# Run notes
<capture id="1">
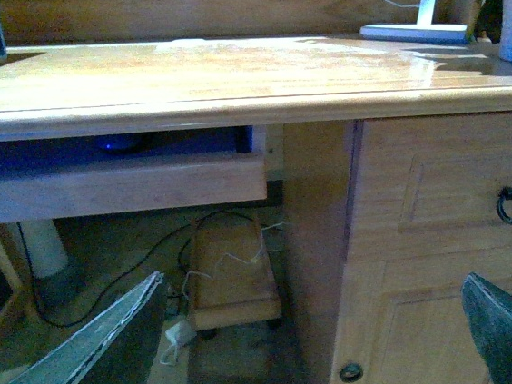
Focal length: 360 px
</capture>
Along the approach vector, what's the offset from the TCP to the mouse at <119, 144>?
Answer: 25.0 cm from the fingertips.
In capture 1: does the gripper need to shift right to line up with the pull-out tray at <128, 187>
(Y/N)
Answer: N
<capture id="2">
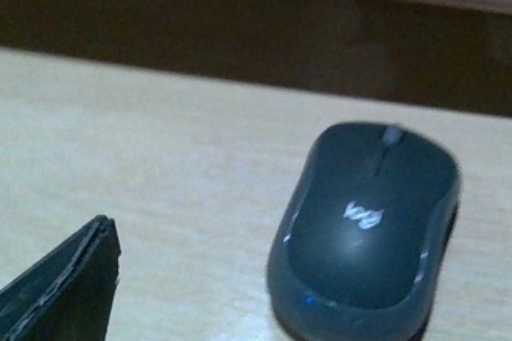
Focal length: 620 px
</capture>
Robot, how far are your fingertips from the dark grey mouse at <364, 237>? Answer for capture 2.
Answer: It's 10.1 cm.
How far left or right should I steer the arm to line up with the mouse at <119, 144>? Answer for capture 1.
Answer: My estimate is 16.4 cm to the left.
